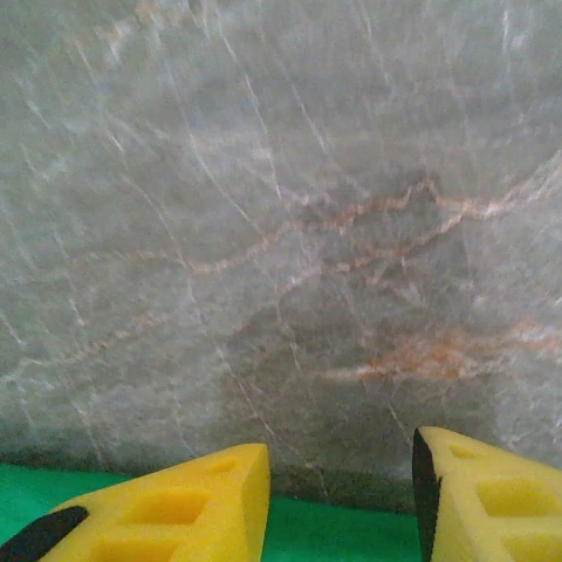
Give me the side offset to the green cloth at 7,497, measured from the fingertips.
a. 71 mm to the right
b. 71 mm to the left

b

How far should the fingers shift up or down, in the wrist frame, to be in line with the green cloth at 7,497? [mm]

12 mm down

